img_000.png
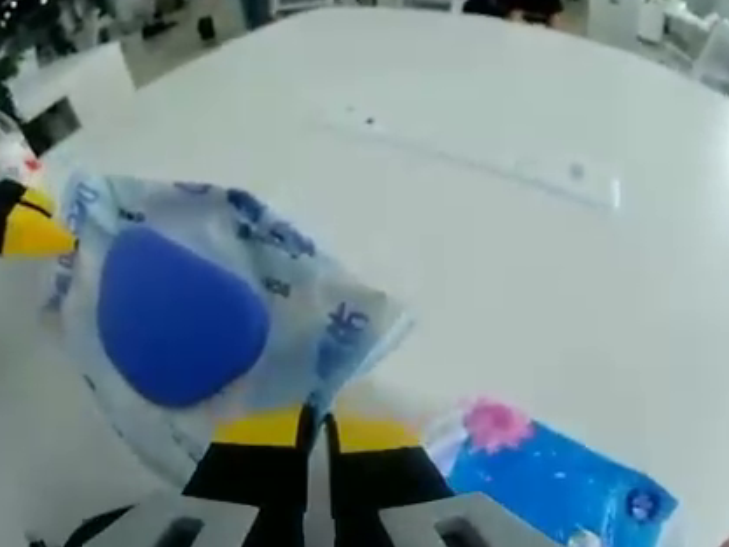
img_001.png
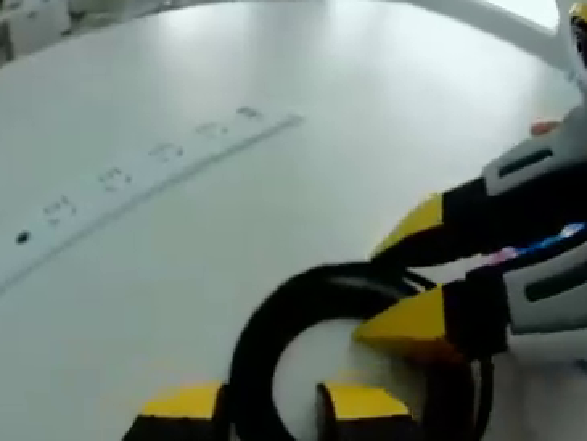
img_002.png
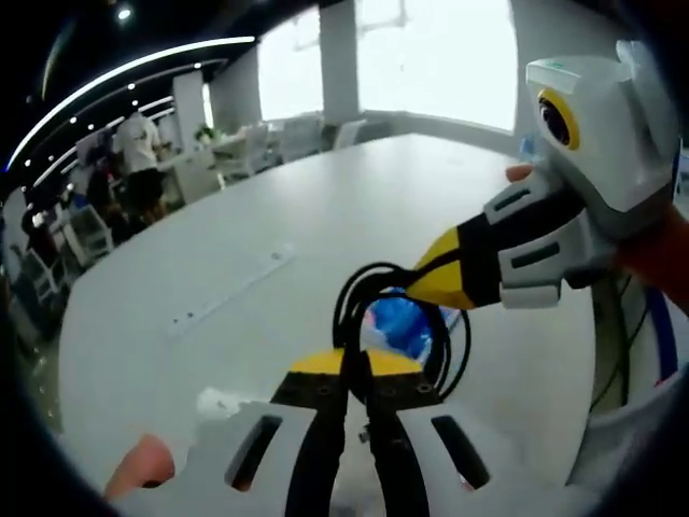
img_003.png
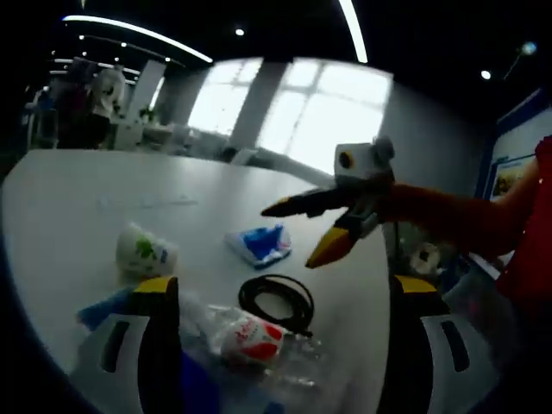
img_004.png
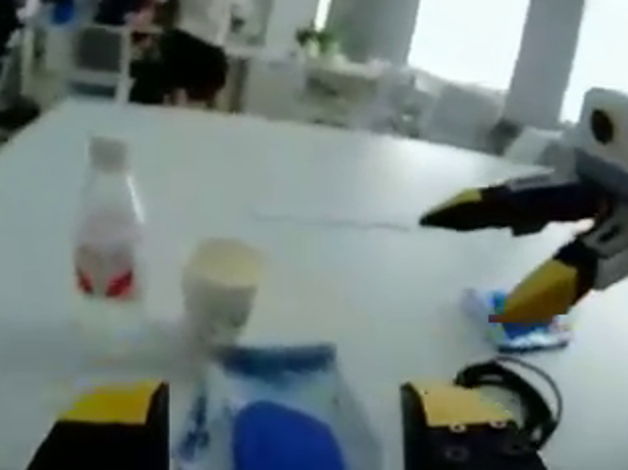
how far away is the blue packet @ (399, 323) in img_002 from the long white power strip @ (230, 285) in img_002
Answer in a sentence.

Between the long white power strip @ (230, 285) in img_002 and the blue packet @ (399, 323) in img_002, the distance is 293 mm.

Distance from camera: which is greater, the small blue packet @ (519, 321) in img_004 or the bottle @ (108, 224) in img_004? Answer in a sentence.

Of the small blue packet @ (519, 321) in img_004 and the bottle @ (108, 224) in img_004, the one farther from the camera is the bottle.

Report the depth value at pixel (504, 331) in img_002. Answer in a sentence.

The distance from the camera to pixel (504, 331) in img_002 is 263 mm.

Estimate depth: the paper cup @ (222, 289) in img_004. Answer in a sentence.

The camera sees the paper cup @ (222, 289) in img_004 at a depth of 298 mm.

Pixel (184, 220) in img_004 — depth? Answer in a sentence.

From where the picture was taken, pixel (184, 220) in img_004 is about 527 mm away.

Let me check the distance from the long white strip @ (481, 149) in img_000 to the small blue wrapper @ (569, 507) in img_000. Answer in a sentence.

The distance from the long white strip @ (481, 149) in img_000 to the small blue wrapper @ (569, 507) in img_000 is 271 mm.

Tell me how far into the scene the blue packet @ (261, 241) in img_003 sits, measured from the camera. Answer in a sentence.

Judging by eye, the blue packet @ (261, 241) in img_003 is 364 mm from the camera.

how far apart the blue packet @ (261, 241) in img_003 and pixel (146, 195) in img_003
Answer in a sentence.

Between the blue packet @ (261, 241) in img_003 and pixel (146, 195) in img_003, the distance is 340 mm.

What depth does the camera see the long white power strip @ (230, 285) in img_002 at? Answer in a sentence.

In camera coordinates, the long white power strip @ (230, 285) in img_002 has a depth of 361 mm.

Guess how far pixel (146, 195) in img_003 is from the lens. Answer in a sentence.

The camera is separated from pixel (146, 195) in img_003 by 390 mm.

